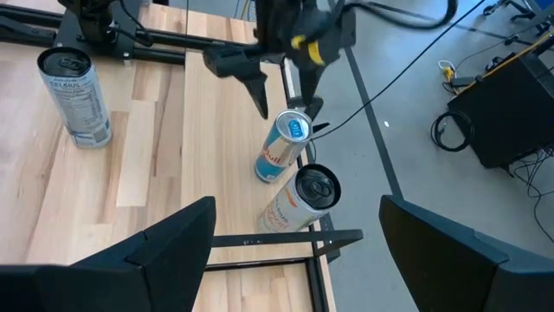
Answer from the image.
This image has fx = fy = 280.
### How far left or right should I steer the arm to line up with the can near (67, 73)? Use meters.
My estimate is 0.258 m left.

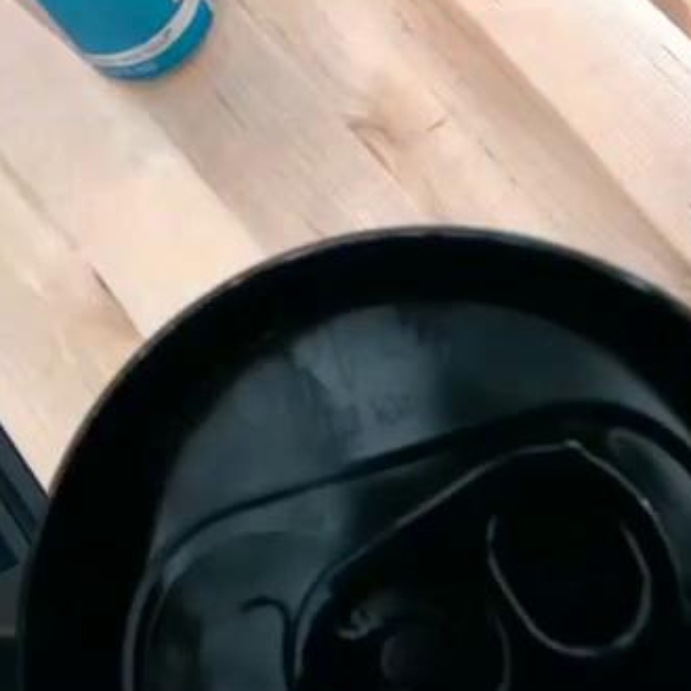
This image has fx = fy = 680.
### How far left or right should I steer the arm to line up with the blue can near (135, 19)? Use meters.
My estimate is 0.092 m left.

